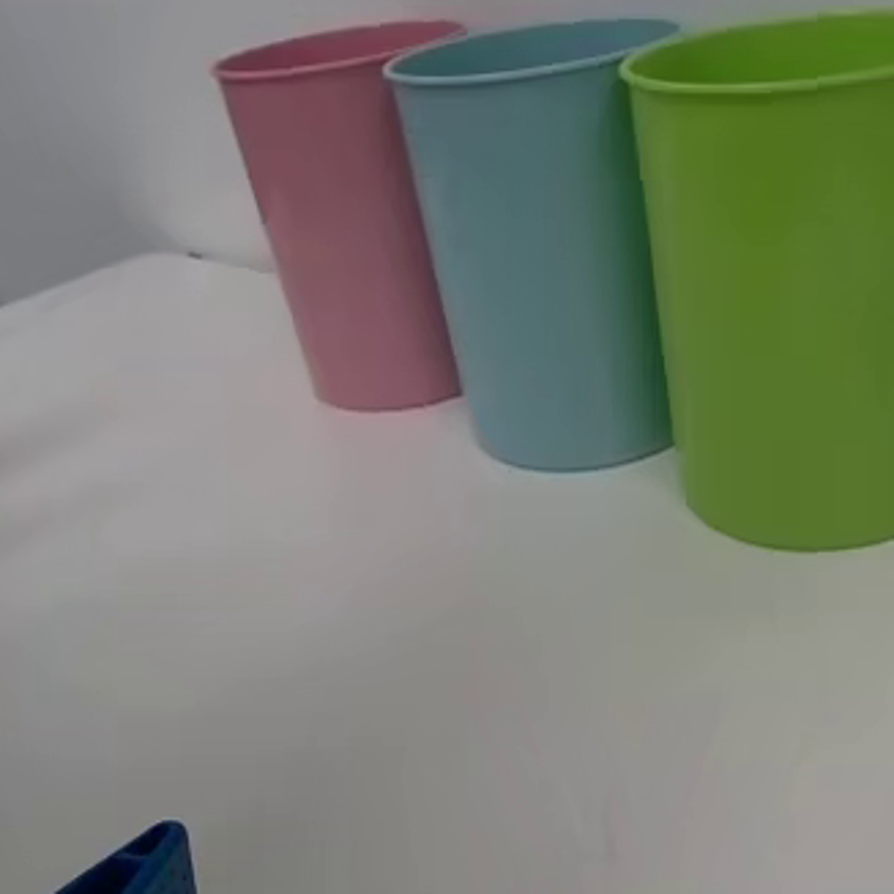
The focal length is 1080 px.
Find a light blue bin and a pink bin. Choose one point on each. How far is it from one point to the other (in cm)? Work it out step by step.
Light blue bin: at (542, 244), depth ~ 55.4 cm
Pink bin: at (345, 217), depth ~ 65.8 cm
Offset in the image plane ~ 13.3 cm
Depth offset = 65.8 - 55.4 = 10.4 cm
Total distance = sqrt(offset in the image plane**2 + depth offset**2) = sqrt(13.3**2 + 10.4**2) = 16.9 cm
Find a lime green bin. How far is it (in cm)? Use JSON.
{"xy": [810, 280], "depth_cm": 45.9}
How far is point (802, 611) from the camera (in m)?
0.496
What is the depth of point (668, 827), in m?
0.397
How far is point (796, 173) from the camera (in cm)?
43.2
